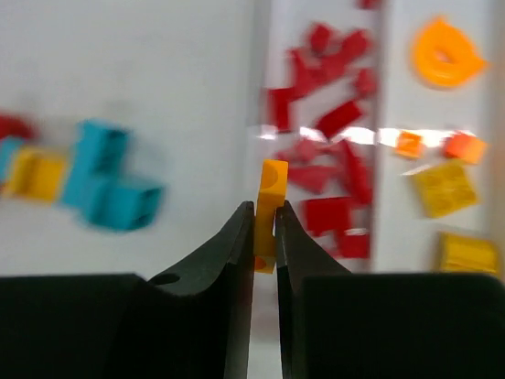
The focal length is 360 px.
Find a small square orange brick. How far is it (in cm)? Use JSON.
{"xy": [409, 143], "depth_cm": 24.8}
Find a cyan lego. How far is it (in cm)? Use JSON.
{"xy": [100, 149], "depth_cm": 24.4}
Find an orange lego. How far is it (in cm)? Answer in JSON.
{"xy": [445, 59], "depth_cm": 25.0}
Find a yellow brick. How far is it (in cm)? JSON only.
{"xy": [445, 189], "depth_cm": 22.9}
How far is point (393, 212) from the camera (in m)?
0.251
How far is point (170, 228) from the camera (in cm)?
28.2
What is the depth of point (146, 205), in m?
0.255
